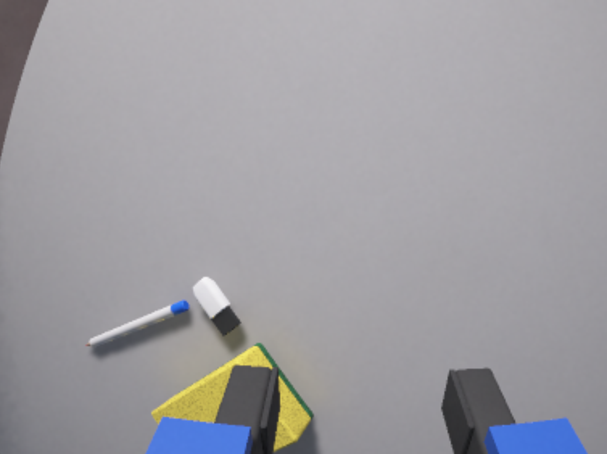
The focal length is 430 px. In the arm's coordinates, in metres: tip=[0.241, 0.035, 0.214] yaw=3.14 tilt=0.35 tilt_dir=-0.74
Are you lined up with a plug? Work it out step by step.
Plug: pixel (216, 305)
Spot straight below the gripper: (412, 283)
Error right in the picture ~ -0.140 m
Error up in the picture ~ -0.027 m
Picture right, in the arm's axes = (cos(yaw), sin(yaw)) = (cos(3.14), sin(3.14)) = (-1.000, 0.002)
Picture up, in the arm's axes = (-sin(yaw), cos(yaw)) = (-0.002, -1.000)
Move = error right * picture right + error up * picture up = -0.140 * (-1.000, 0.002) + (-0.027) * (-0.002, -1.000) = (0.140, 0.027) m
Target = tip + move = (0.241, 0.035) + (0.140, 0.027) = (0.381, 0.062) m
Distance to move = sqrt(0.140**2 + 0.027**2) = 0.143 m
Lined up (within 0.02 m)? 0.143 >= 0.02, so no
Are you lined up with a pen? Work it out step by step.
Pen: pixel (140, 324)
Spot straight below the gripper: (412, 283)
Error right in the picture ~ -0.220 m
Error up in the picture ~ -0.056 m
Picture right, in the arm's axes = (cos(yaw), sin(yaw)) = (cos(3.14), sin(3.14)) = (-1.000, 0.002)
Picture up, in the arm's axes = (-sin(yaw), cos(yaw)) = (-0.002, -1.000)
Move = error right * picture right + error up * picture up = -0.220 * (-1.000, 0.002) + (-0.056) * (-0.002, -1.000) = (0.220, 0.056) m
Target = tip + move = (0.241, 0.035) + (0.220, 0.056) = (0.461, 0.091) m
Distance to move = sqrt(0.220**2 + 0.056**2) = 0.227 m
Lined up (within 0.02 m)? 0.227 >= 0.02, so no
